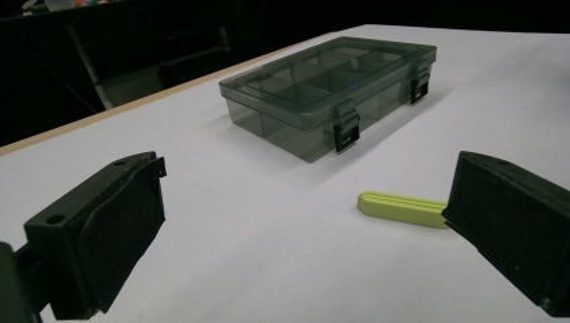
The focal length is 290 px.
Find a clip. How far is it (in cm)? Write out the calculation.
Pixel: (402, 207)
Edge pixels: (401, 221), (404, 197)
Size in pixels = √((404 − 401)² + (221 − 197)²) = 24 px
True size ≈ 1.5 cm
Depth = focal length × true size / size in pixels = 290 × 1.5 / 24 = 18.1 cm
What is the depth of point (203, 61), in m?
1.377
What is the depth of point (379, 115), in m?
0.282
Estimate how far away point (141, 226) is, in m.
0.079
